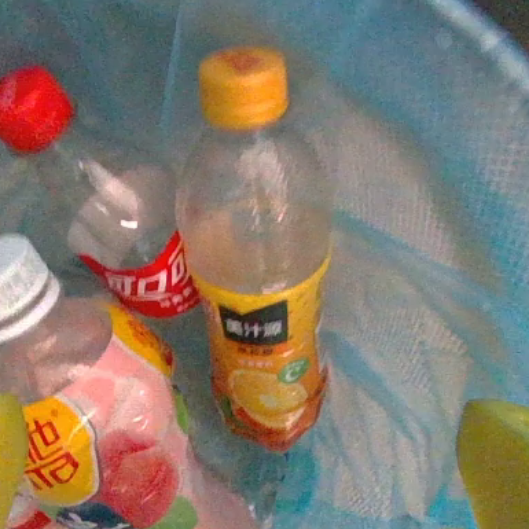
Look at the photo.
**To push the red-capped bottle at (111,190) toward the orange juice bottle at (254,206), should I put my hand on the right or left side of the red-capped bottle at (111,190), as seen from the camera?**
left

**Which direction, left or right as seen in the image, should the orange juice bottle at (254,206) be nudged to get it closer to the red-capped bottle at (111,190)?**
left

